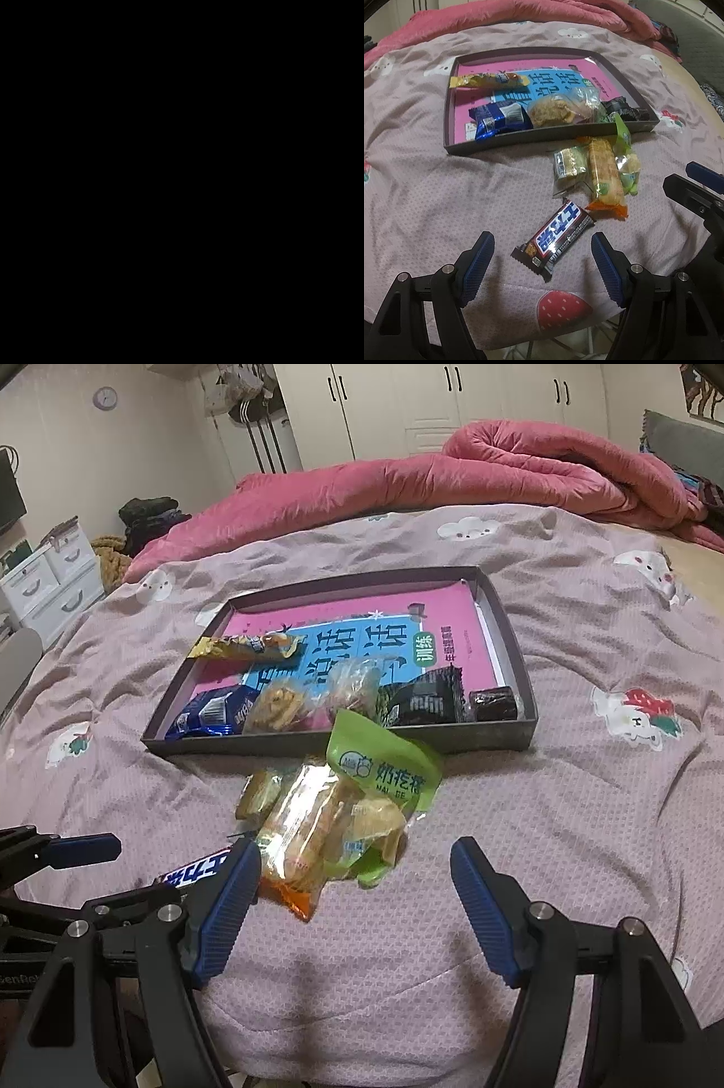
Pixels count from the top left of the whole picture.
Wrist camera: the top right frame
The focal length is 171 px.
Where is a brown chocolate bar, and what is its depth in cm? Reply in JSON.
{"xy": [555, 238], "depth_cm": 14.2}
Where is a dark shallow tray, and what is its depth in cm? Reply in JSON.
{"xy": [548, 138], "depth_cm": 18.4}
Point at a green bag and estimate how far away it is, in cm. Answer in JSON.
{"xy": [627, 163], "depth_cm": 17.9}
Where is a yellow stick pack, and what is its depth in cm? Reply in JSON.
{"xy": [488, 80], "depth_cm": 19.5}
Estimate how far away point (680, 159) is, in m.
0.216
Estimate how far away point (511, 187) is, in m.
0.169
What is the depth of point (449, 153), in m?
0.150
